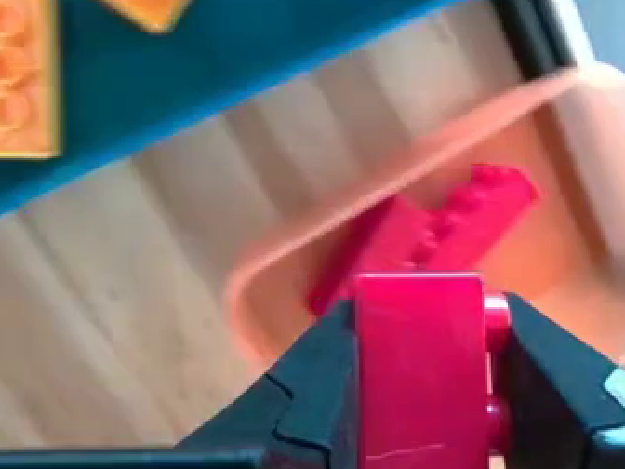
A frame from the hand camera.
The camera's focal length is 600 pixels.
how far away is the point at x=540, y=356 from the camera in this shot
A rough figure will do. Spell it out.
=> Three inches.
Please tell me the depth of the point at x=581, y=287 as seen from the camera. A rough figure will do. Spell it out.
=> Twelve inches.
I'd like the distance from the camera to the point at x=279, y=399. A rough figure will do. Spell it out.
=> Three inches.
What depth would a depth sensor at the camera report for the point at x=138, y=386? A rough figure will do. Spell it out.
=> Eleven inches.
What is the true 3D distance from the point at x=276, y=293 to the point at x=581, y=287? A rough figure will do. Spell it out.
=> Six inches.
At what distance from the camera does the point at x=233, y=347 appear? A rough figure will do. Spell it out.
=> Eleven inches.
What's the distance from my viewpoint to the point at x=276, y=293? A rough figure will do. Spell it out.
=> Eleven inches.
